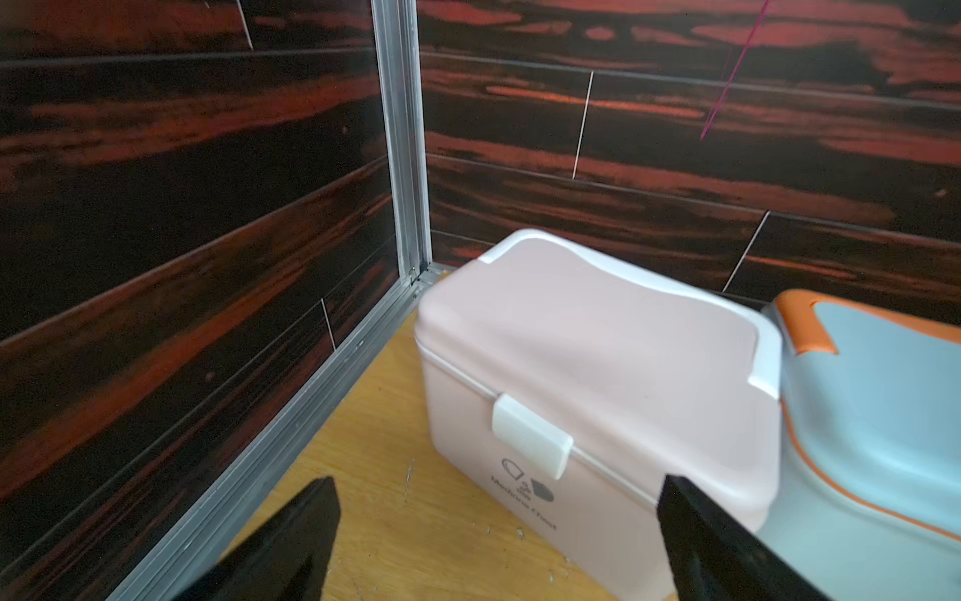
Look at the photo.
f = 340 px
the pinkish kit seen at (599, 364) left/right of gripper ... right
